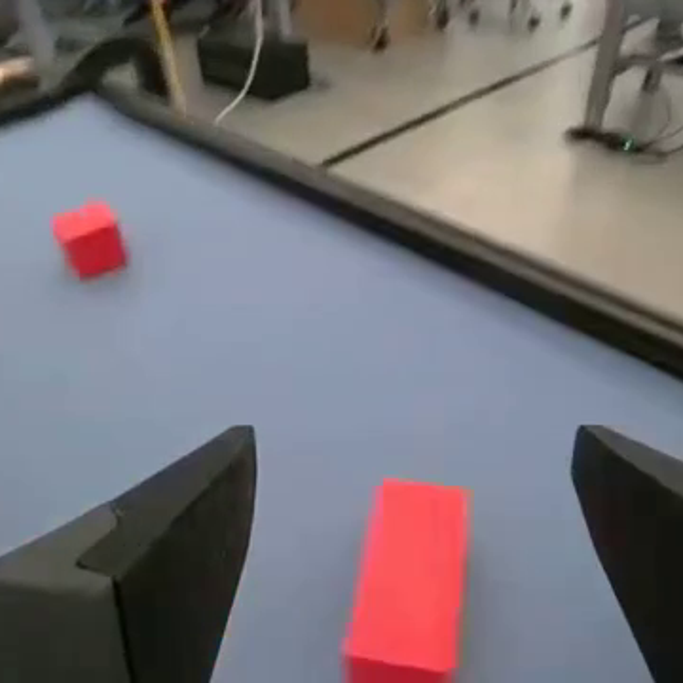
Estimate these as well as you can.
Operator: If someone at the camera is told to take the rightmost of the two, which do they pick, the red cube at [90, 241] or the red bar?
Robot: the red bar
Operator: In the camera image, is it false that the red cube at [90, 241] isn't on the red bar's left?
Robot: yes
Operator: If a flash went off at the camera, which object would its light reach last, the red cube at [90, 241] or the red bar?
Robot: the red cube
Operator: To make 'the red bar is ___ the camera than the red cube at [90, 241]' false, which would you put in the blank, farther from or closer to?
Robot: farther from
